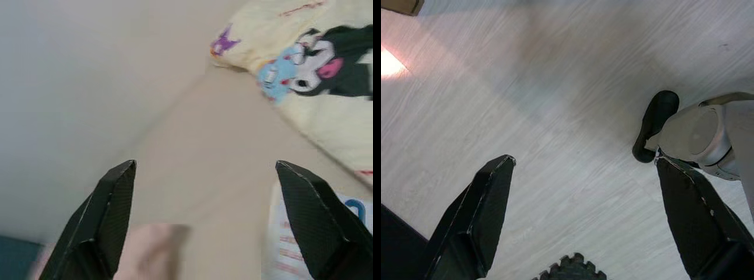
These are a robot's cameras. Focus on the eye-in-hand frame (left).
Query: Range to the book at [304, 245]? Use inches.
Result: 3.5 in
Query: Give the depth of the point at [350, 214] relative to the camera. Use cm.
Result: 7.4 cm
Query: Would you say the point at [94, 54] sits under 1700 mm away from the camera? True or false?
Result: True
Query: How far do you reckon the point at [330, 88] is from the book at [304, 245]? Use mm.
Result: 390 mm
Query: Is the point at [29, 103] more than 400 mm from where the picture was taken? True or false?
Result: True
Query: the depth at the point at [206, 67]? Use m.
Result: 0.850 m
